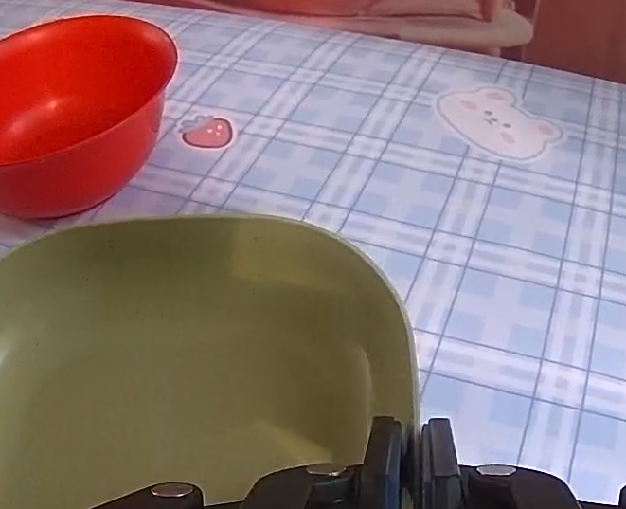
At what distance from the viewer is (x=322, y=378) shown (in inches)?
7.17

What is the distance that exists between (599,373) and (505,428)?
1.68 inches

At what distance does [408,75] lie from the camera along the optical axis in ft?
1.24

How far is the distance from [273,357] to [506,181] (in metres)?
0.16

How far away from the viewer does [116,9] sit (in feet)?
1.52

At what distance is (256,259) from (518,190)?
0.15 m

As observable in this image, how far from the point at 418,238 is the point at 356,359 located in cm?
11.7

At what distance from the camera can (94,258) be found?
202 mm

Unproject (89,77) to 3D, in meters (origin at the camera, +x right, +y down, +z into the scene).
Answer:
(-0.113, -0.088, 0.336)

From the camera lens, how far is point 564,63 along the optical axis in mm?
511

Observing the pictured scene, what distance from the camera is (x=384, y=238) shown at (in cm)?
28.4

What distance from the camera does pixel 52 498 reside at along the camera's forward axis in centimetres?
18.4

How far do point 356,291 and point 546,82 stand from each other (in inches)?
9.92

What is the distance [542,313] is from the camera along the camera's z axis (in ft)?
0.82

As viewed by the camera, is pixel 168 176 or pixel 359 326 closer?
pixel 359 326

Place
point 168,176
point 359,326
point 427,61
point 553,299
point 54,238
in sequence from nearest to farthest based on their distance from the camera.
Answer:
point 359,326 → point 54,238 → point 553,299 → point 168,176 → point 427,61

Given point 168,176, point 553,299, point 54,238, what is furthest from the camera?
point 168,176

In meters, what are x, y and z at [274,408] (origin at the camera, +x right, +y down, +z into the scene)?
(-0.011, 0.041, 0.187)

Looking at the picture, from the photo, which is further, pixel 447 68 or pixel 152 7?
pixel 152 7

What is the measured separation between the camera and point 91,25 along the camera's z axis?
1.078ft

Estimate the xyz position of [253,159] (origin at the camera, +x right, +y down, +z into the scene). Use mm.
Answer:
(-28, -43, 325)

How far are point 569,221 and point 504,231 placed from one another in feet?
0.10

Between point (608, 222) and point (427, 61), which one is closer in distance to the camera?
point (608, 222)
